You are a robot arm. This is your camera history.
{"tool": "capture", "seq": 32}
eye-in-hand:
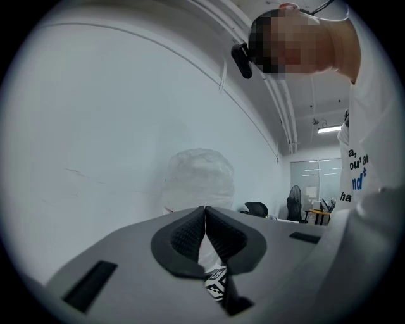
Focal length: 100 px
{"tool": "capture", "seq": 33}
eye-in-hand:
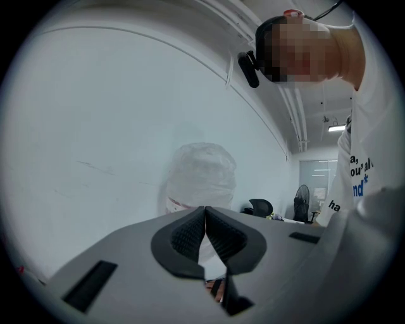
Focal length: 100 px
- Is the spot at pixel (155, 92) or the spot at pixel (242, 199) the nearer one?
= spot at pixel (155, 92)
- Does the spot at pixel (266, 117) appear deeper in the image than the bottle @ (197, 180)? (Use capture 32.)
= Yes.
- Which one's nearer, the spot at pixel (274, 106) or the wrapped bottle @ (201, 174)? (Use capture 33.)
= wrapped bottle @ (201, 174)
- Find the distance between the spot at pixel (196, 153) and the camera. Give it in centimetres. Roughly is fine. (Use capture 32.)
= 29
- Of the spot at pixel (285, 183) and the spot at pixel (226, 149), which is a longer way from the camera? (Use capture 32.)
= spot at pixel (285, 183)
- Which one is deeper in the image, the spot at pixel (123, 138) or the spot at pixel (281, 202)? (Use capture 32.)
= spot at pixel (281, 202)
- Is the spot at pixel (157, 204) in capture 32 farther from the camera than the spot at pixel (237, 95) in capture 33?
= No.
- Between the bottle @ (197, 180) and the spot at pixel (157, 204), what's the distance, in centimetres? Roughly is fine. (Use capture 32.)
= 24
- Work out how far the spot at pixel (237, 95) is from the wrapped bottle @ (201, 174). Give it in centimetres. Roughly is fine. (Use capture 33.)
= 95
